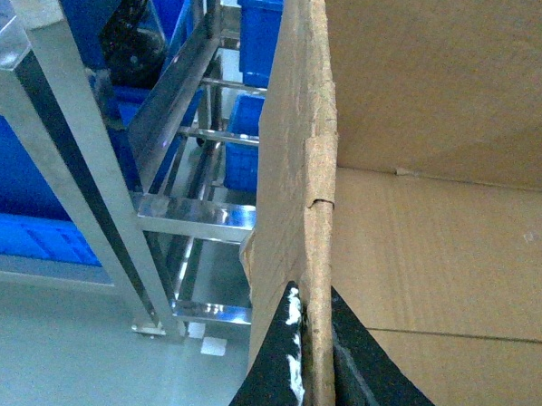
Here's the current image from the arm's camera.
**Question:** i need the depth for point (185,128)
(in millimetres) No need to be exact.
**Answer:** 702 millimeters.

**Question:** Depth reading at point (29,72) in millimetres? No need to be exact.
**Answer:** 317 millimeters.

**Question:** Point (157,28) — depth in millimetres? No need to be exact.
**Answer:** 900 millimeters.

